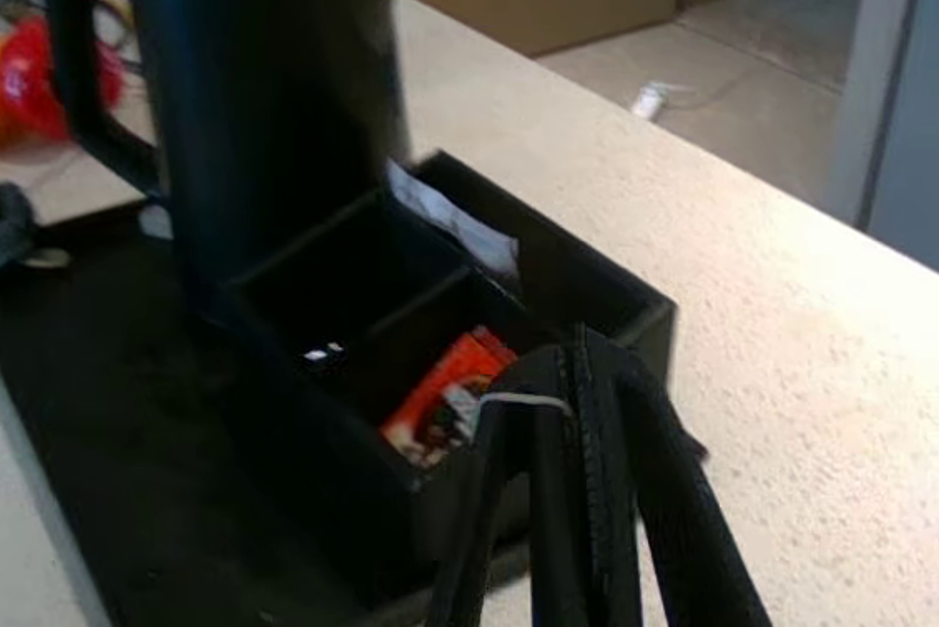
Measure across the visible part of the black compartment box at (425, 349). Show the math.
Actual size: about 16.8 cm
Edge pixels: (269, 483), (564, 231)
Size in the image = sqrt((564 - 269)^2 + (483 - 231)^2) = 388 px
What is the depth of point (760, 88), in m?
2.427
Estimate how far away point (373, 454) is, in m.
0.386
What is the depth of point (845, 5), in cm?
272.1
